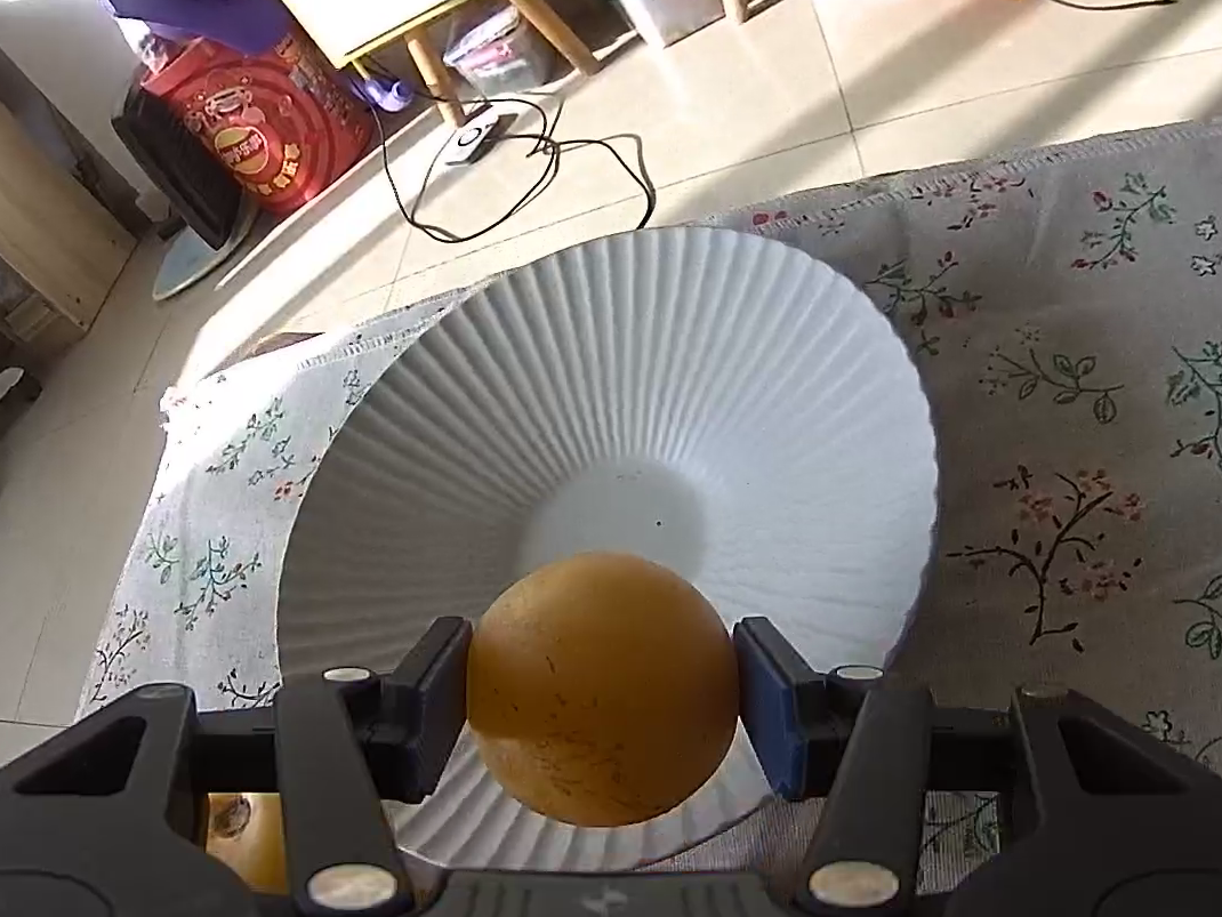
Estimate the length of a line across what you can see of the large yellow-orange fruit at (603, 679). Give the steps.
Physical span ≈ 4.4 cm
Endpoints: (603, 553), (603, 826)
Apparent span = 826 - 553 = 273 px
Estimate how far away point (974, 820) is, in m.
0.17
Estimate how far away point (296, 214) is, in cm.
130.6
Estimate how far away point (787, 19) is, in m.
0.99
